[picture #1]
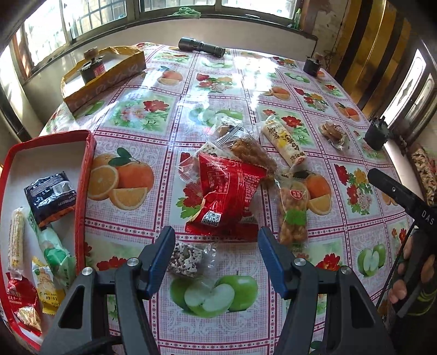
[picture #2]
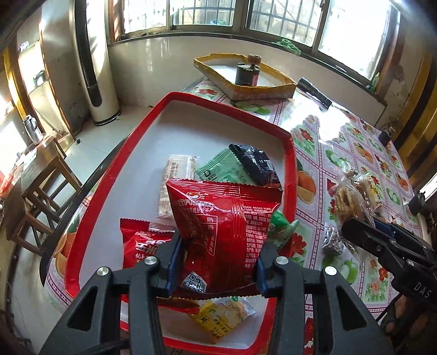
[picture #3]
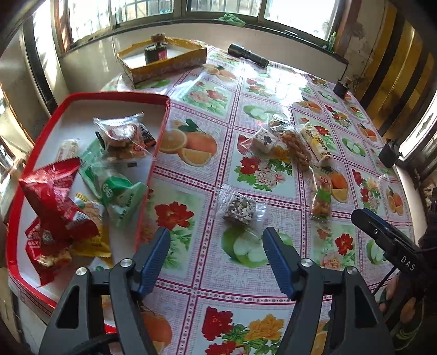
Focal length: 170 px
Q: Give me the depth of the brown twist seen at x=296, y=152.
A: 234 mm
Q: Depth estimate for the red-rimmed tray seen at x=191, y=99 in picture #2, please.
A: 230 mm
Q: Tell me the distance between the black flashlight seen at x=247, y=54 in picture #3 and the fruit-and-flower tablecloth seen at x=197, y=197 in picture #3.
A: 552 mm
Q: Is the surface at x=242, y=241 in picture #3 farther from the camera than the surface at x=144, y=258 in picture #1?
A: yes
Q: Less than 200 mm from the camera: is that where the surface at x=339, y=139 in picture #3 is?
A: no
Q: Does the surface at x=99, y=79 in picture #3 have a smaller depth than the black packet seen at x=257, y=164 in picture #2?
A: no
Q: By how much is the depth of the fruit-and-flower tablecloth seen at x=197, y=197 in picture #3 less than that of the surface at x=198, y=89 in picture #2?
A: 151 mm
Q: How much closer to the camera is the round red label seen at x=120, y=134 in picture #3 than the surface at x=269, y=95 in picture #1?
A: 164 mm
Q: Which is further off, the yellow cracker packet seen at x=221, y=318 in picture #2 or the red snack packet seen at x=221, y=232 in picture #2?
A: the yellow cracker packet
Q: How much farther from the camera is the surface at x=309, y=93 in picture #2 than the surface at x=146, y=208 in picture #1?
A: 328 mm
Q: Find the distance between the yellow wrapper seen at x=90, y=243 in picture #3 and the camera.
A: 125 mm
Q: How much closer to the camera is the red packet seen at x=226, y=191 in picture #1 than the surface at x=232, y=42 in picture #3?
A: 729 mm
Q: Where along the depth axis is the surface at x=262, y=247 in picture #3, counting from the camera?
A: 178 mm
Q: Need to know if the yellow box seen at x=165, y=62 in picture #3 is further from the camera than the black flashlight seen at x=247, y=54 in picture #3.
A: no
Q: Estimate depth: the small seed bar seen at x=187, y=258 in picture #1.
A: 141 mm
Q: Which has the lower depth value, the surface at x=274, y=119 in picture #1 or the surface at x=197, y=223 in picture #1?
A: the surface at x=197, y=223 in picture #1
